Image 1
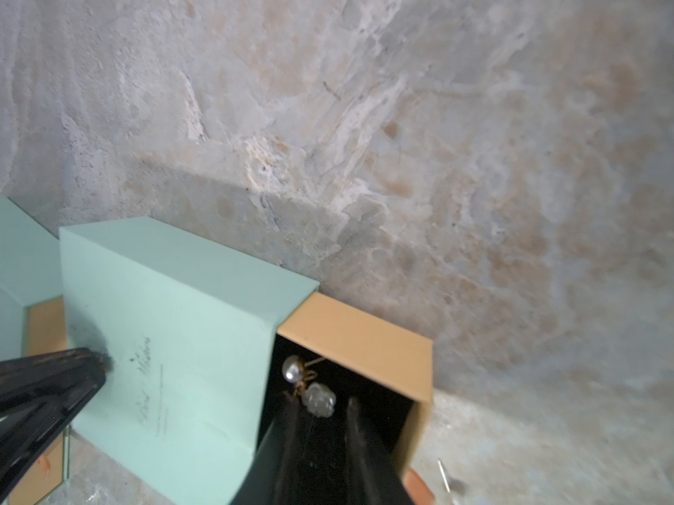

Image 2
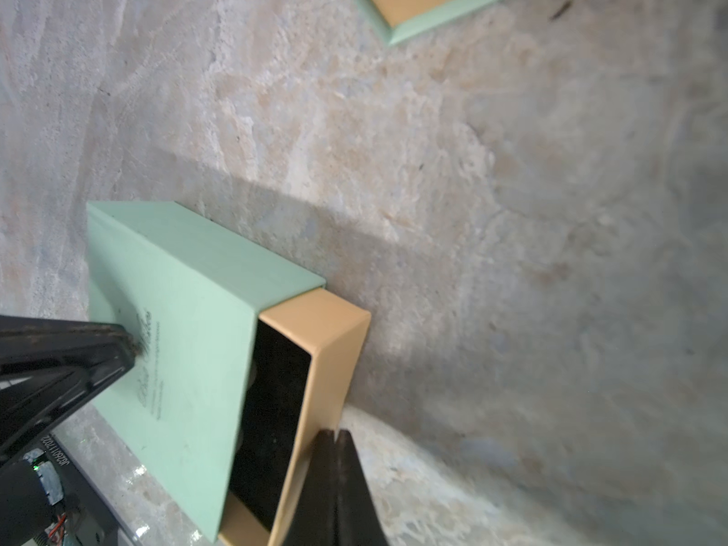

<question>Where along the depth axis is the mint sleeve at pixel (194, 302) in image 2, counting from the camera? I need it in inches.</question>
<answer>3.6</answer>
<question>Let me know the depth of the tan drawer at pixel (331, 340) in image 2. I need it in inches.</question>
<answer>3.3</answer>
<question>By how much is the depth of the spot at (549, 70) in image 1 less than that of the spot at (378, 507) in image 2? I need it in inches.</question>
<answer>1.4</answer>
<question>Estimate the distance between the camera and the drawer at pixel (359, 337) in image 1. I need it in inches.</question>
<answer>3.4</answer>
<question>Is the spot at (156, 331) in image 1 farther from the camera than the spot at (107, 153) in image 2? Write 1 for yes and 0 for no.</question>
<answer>0</answer>
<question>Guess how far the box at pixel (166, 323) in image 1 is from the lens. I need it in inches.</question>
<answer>3.6</answer>
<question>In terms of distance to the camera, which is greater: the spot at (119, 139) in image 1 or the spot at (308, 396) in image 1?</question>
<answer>spot at (119, 139) in image 1</answer>
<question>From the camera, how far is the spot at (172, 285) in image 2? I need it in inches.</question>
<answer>3.7</answer>
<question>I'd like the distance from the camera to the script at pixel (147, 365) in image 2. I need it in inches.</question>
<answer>4.2</answer>
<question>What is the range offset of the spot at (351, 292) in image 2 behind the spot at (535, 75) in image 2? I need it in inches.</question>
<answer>1.2</answer>
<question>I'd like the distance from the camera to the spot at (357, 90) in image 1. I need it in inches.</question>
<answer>3.7</answer>
